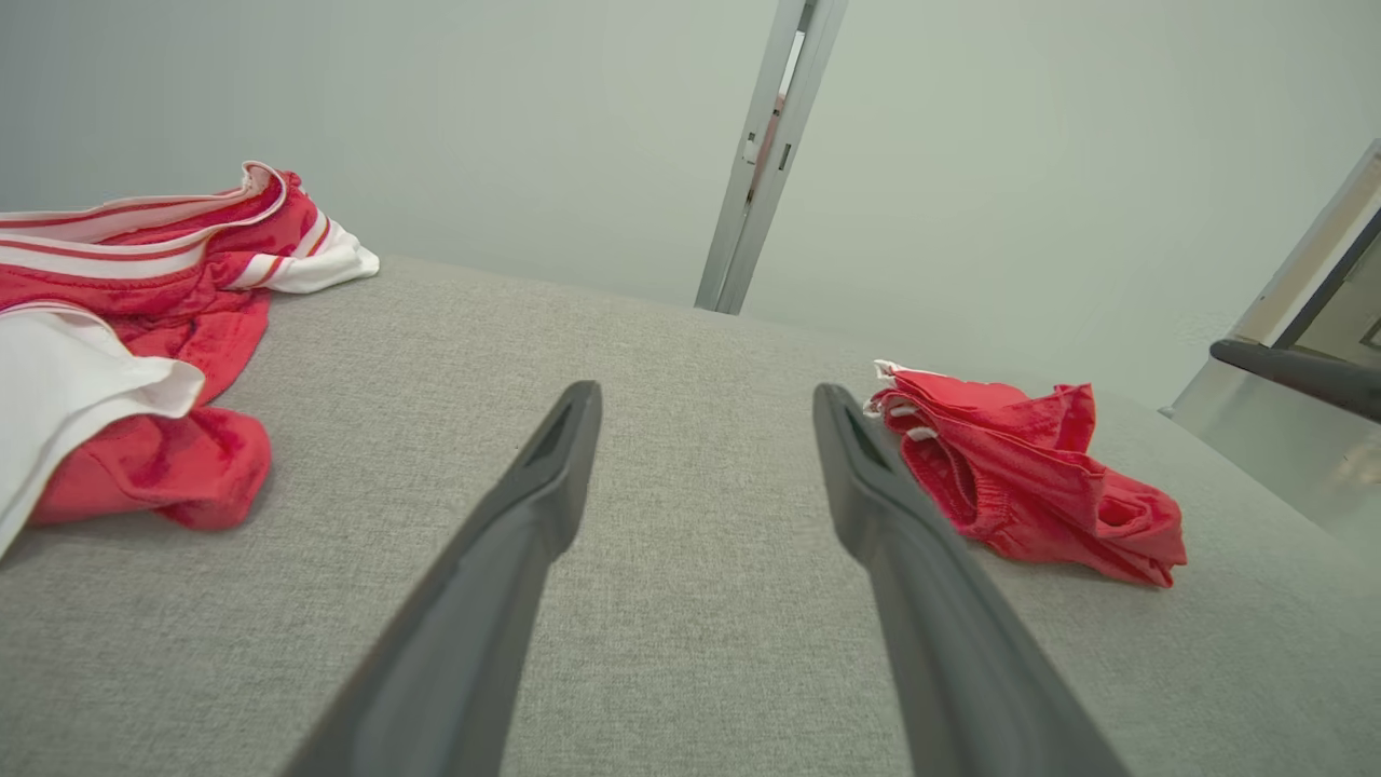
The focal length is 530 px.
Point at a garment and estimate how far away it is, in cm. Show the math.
Pixel: (1033, 500)
Endpoints: (1012, 557), (1043, 397)
Size in pixels = sqrt((1043 - 1012)**2 + (557 - 397)**2) = 163 px
Physical size ~ 9.2 cm
Distance from the camera = focal length * physical size / size in pixels = 530 * 9.2 / 163 = 29.9 cm
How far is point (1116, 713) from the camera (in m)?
0.232
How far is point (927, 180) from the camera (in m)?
0.761
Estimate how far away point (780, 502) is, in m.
0.281
